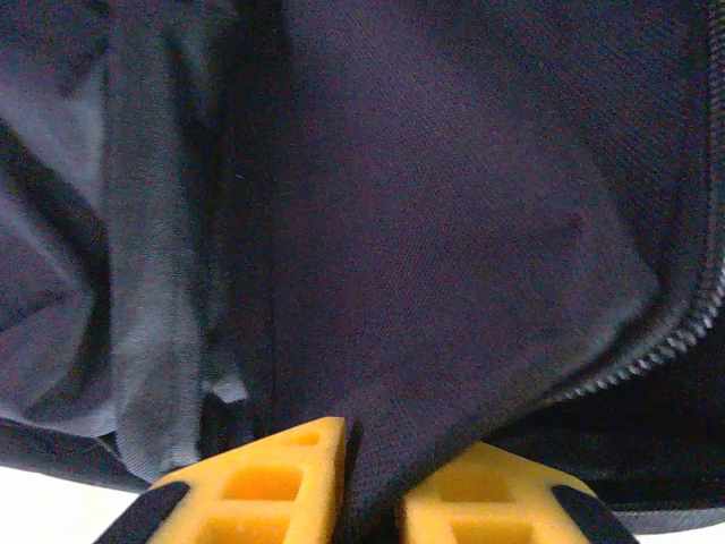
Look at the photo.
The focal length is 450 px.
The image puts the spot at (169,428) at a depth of 7.4 in.
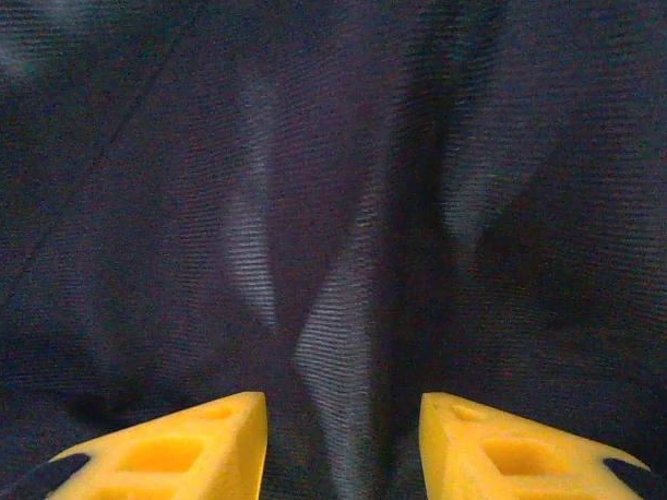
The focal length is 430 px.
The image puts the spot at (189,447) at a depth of 2.8 in.
